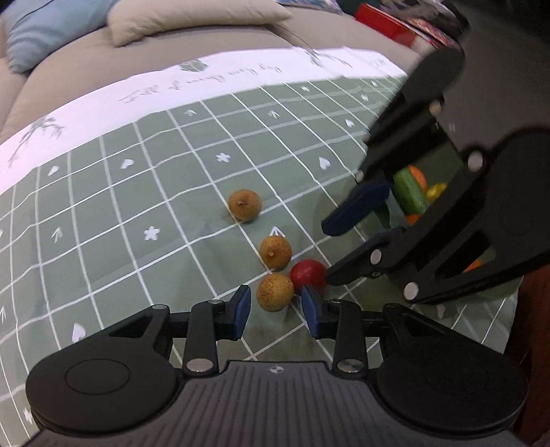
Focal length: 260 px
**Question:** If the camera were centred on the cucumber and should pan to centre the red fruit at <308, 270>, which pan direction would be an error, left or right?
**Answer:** right

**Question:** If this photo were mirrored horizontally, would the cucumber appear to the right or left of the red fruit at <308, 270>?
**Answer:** left

